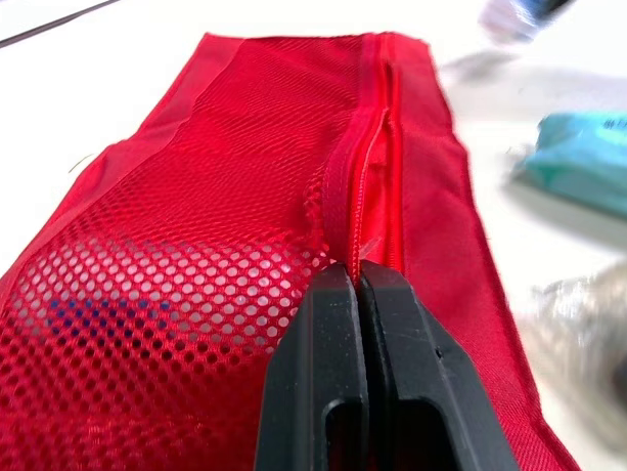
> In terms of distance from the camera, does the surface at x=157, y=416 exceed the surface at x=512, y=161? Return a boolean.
False
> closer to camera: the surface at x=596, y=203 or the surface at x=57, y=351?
The surface at x=57, y=351
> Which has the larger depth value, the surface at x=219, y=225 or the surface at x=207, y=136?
The surface at x=207, y=136
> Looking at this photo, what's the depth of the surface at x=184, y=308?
Around 10.6 cm
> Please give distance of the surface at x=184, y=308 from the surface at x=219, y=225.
Around 2.9 cm
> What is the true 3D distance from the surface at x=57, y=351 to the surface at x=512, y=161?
Around 21.7 cm
